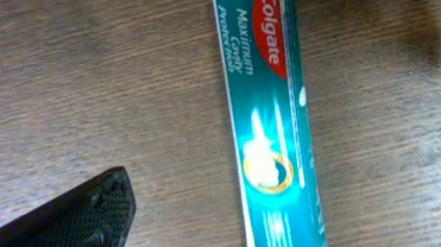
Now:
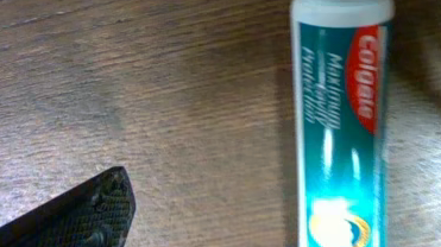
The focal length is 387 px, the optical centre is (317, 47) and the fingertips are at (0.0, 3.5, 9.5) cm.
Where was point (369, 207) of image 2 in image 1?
[288, 145]
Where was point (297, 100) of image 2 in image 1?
[221, 53]
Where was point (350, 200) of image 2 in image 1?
[270, 139]
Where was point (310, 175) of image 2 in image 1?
[237, 120]
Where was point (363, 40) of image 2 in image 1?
out of view
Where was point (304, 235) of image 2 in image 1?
[242, 179]
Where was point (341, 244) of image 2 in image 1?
[269, 180]
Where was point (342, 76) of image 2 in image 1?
[250, 28]
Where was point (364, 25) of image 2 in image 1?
out of view
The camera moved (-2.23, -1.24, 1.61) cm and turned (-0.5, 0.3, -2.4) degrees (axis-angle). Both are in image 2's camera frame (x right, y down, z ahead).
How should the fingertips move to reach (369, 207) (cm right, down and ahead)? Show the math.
Match in image 1: (288, 145)
Lens distortion: small
With the camera's turn undone = (288, 145) rotated by (0.5, -0.3, 2.4) degrees = (282, 140)
Parallax in x = 282 - 369 = -87 px
Pixels from centre = 282 - 317 = -35 px
Depth = (focal length × move right - pixels from centre × move ahead) / parallax = (387 × (-2.23) - (-35) × 1.61) / (-87) = (-863.01 - (-56.35)) / (-87) = -806.66 / (-87) = 9.3 cm
Right of the camera = (x - centre x) × depth / focal length = (369 - 317) × 9.3 / 387 = 1.2 cm
Down from the camera = (y - centre y) × depth / focal length = (207 - 47) × 9.3 / 387 = 3.8 cm
From the fingertips = (right, down, depth) - fingertips = (1.2, 3.8, 9.3) - (0.0, 3.5, 9.5) = (1.2, 0.3, -0.2) cm
Would closing now pinch that exact spot? yes
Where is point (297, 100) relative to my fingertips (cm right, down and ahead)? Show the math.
Match in image 1: (221, 53)
Lens distortion: small
With the camera's turn undone = (221, 53) rotated by (0.5, -0.3, 2.4) degrees = (219, 46)
Parallax in x = 219 - 297 = -78 px
Pixels from centre = 219 - 317 = -98 px
Depth = (focal length × move right - pixels from centre × move ahead) / parallax = (387 × (-2.23) - (-98) × 1.61) / (-78) = (-863.01 - (-157.78)) / (-78) = -705.23 / (-78) = 9.0 cm
Right of the camera = (x - centre x) × depth / focal length = (297 - 317) × 9.0 / 387 = -0.5 cm
Down from the camera = (y - centre y) × depth / focal length = (100 - 47) × 9.0 / 387 = 1.2 cm
From the fingertips = (right, down, depth) - fingertips = (-0.5, 1.2, 9.0) - (0.0, 3.5, 9.5) = (-0.5, -2.3, -0.5) cm
Would closing now pinch that exact spot? no
